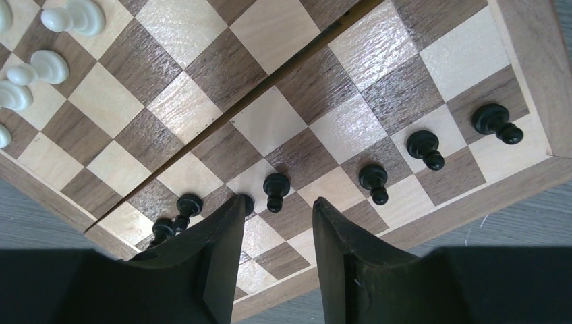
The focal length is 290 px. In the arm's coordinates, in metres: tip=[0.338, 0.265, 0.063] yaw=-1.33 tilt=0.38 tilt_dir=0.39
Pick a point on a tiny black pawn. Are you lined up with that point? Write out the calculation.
Tiny black pawn: at (276, 182)
Where the gripper would land: (278, 183)
Offset right in the image ≈ -0.001 m
Offset up in the image ≈ 0.000 m
Image right, in the arm's axes = (cos(yaw), sin(yaw)) = (cos(-1.33), sin(-1.33)) = (0.238, -0.971)
Image up, in the arm's axes = (-sin(yaw), cos(yaw)) = (0.971, 0.238)
Move = offset right × image right + offset up × image up = -0.001 × (0.238, -0.971) + 0.000 × (0.971, 0.238) = (0.000, 0.001) m
Target = tip + move = (0.338, 0.265) + (0.000, 0.001) = (0.338, 0.266) m
Length of the move = √(0.000² + 0.001²) = 0.001 m
Lined up (within 0.02 m)? 0.001 < 0.02, so yes
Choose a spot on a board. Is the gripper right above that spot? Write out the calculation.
Board: at (423, 62)
Where the gripper would land: (278, 183)
Offset right in the image ≈ 0.068 m
Offset up in the image ≈ 0.066 m
Image right, in the arm's axes = (cos(yaw), sin(yaw)) = (cos(-1.33), sin(-1.33)) = (0.238, -0.971)
Image up, in the arm's axes = (-sin(yaw), cos(yaw)) = (0.971, 0.238)
Move = offset right × image right + offset up × image up = 0.068 × (0.238, -0.971) + 0.066 × (0.971, 0.238) = (0.080, -0.050) m
Target = tip + move = (0.338, 0.265) + (0.080, -0.050) = (0.418, 0.215) m
Length of the move = √(0.080² + (-0.050)²) = 0.094 m
Lined up (within 0.02 m)? 0.094 ≥ 0.02, so no
